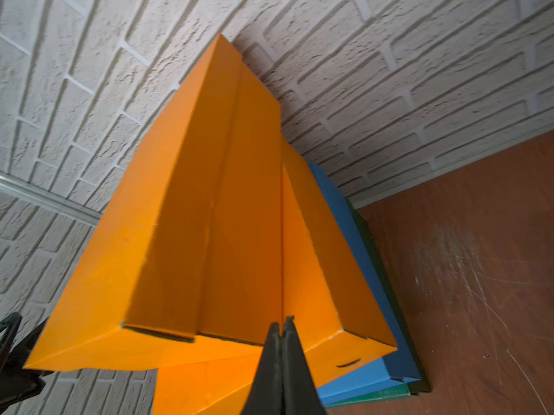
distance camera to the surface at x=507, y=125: 42.8cm
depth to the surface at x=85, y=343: 14.2cm
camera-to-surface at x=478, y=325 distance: 36.3cm
